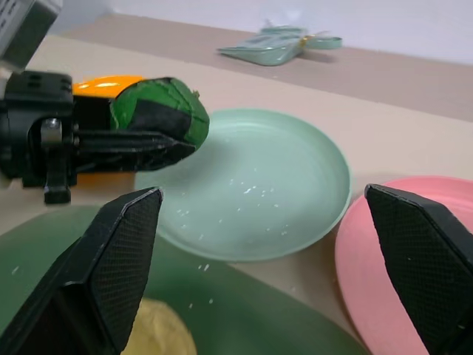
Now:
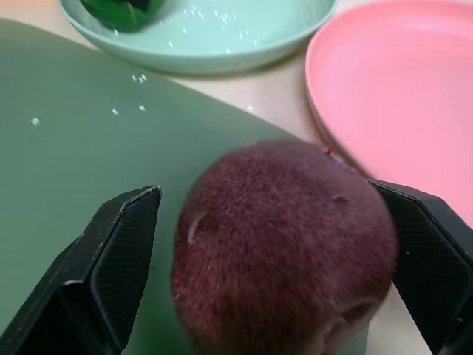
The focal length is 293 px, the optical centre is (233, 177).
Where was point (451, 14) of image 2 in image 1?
[444, 177]
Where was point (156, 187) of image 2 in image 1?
on the gripper
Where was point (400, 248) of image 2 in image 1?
on the gripper
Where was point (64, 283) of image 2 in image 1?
on the gripper
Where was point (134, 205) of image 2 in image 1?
on the gripper
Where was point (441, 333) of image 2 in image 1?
on the gripper
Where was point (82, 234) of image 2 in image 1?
on the gripper
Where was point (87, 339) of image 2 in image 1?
on the gripper
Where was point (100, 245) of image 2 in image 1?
on the gripper
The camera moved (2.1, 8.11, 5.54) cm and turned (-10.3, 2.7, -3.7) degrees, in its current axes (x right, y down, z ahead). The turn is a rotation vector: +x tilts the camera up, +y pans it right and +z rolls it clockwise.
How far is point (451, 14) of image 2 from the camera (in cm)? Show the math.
In image 1: (444, 177)
Lens distortion: small
Without the rotation = (444, 177) rotated by (10.3, -2.7, 3.7) degrees = (427, 138)
Parallax in y = 138 - 14 = 124 px
Pixels from centre = 138 - 177 = -39 px
Depth = (focal length × move down - pixels from centre × move ahead) / parallax = (293 × 8.11 - (-39) × 5.54) / 124 = (2376.23 - (-216.06)) / 124 = 2592.29 / 124 = 20.9 cm
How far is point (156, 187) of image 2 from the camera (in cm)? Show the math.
In image 1: it moves with the camera, so can't triangulate
Estimated depth ≈ 9.8 cm
